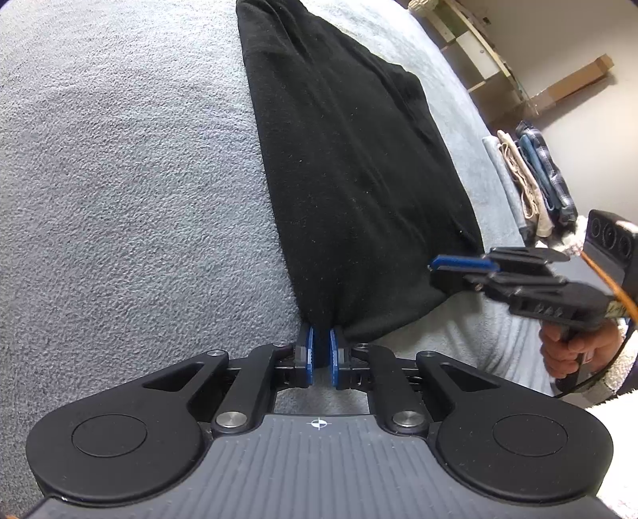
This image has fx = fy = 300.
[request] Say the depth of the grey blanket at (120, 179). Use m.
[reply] 0.136 metres.
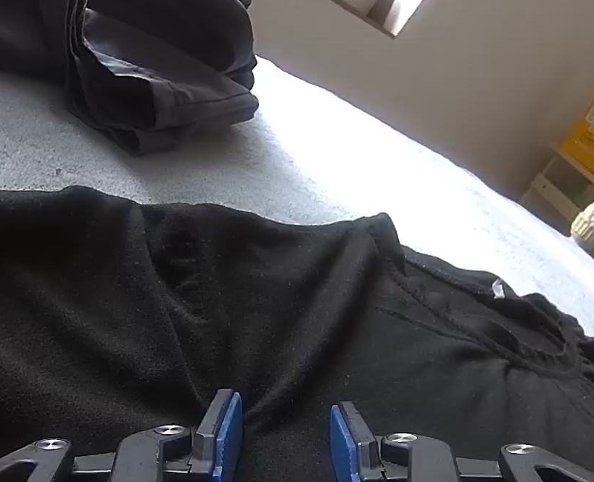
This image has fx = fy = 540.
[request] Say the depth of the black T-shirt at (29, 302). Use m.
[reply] 0.137 metres.
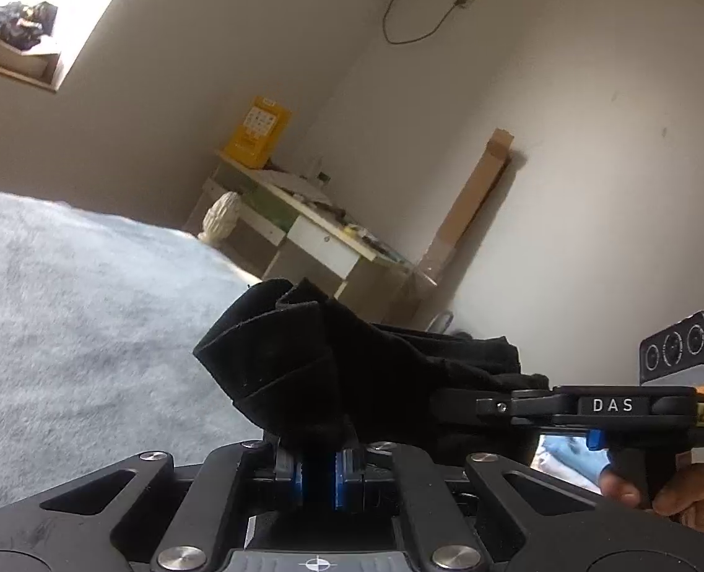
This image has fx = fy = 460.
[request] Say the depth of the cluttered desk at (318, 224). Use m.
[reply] 1.512 metres.
